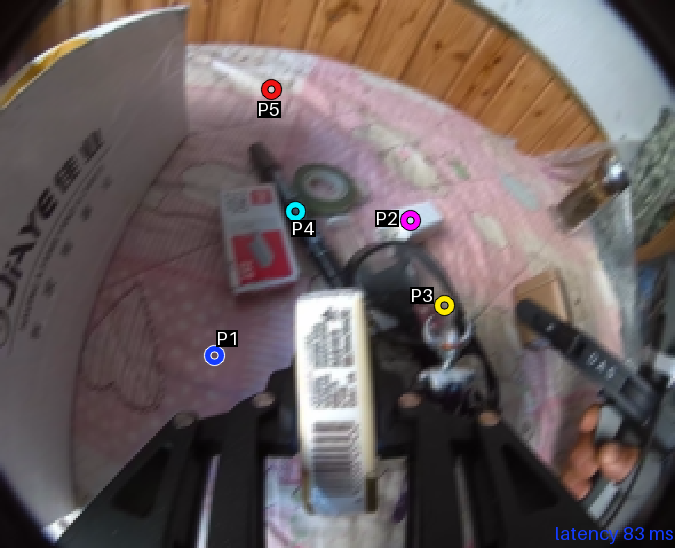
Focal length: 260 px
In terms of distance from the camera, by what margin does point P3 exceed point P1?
2.3 in.
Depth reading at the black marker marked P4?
6.4 in.
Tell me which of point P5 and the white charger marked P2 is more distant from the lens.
Point P5.
